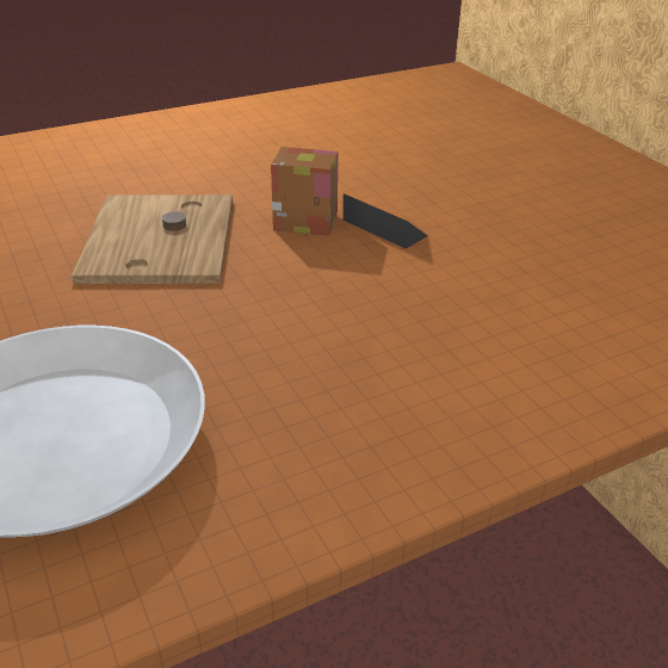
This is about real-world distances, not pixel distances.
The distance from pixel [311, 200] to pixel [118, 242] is 25.3 cm.
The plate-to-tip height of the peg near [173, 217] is 1.2 cm.
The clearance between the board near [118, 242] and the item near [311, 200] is 6.0 cm.
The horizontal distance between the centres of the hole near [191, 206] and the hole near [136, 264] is 16.1 cm.
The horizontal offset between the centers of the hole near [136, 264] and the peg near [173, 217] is 10.4 cm.
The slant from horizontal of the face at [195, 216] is 4°.
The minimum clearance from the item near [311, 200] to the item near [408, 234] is 0.9 cm.
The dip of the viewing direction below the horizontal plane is 37°.
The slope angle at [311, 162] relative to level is 2°.
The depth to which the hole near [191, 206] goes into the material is 0.4 cm.
